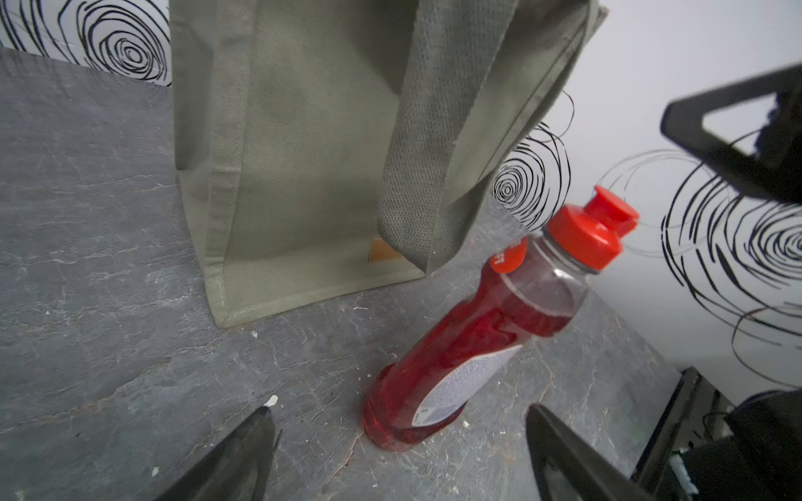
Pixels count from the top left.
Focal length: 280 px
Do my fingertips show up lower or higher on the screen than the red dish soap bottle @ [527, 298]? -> The fingertips are lower in the 2D image.
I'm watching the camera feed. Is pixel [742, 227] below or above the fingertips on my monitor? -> Pixel [742, 227] appears above the fingertips in the image.
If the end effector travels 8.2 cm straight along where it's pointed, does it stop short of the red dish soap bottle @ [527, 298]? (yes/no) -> No.
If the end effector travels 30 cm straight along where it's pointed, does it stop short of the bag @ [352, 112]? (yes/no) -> No.
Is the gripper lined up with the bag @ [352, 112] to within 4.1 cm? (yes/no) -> No.
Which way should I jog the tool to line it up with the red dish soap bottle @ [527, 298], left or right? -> It's right for the red dish soap bottle @ [527, 298].
